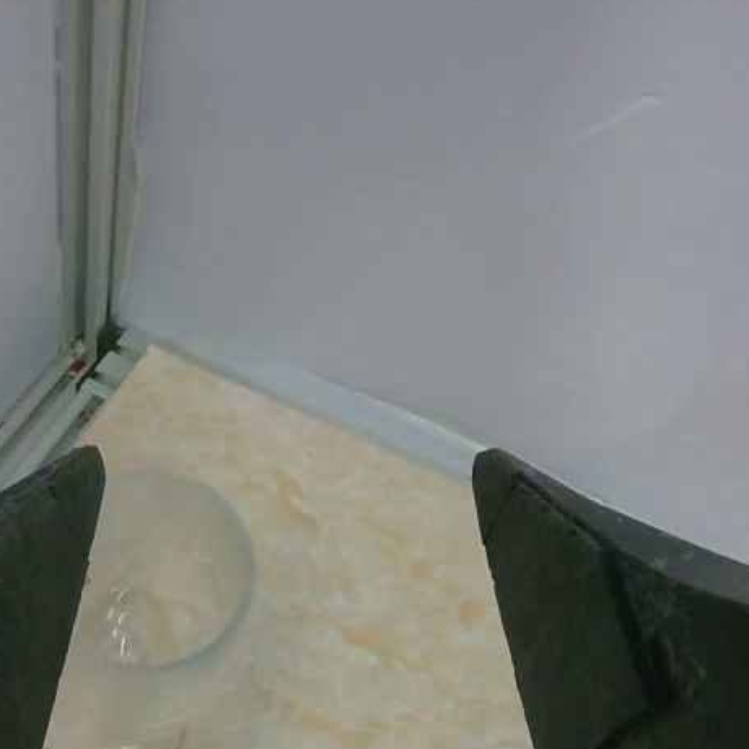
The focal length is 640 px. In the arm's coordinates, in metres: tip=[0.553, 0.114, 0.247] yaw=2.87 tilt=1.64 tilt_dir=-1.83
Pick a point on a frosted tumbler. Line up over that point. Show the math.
Frosted tumbler: at (166, 601)
Spot straight below the gripper: (177, 733)
Error right in the image ≈ -0.015 m
Error up in the image ≈ 0.063 m
Image right, in the arm's axes = (cos(yaw), sin(yaw)) = (cos(2.87), sin(2.87)) = (-0.963, 0.268)
Image up, in the arm's axes = (-sin(yaw), cos(yaw)) = (-0.268, -0.963)
Move = error right × image right + error up × image up = -0.015 × (-0.963, 0.268) + 0.063 × (-0.268, -0.963) = (-0.002, -0.065) m
Target = tip + move = (0.553, 0.114) + (-0.002, -0.065) = (0.551, 0.049) m
Length of the move = √((-0.002)² + (-0.065)²) = 0.065 m
Lined up to begin with (within 0.02 m)? 0.065 ≥ 0.02, so no
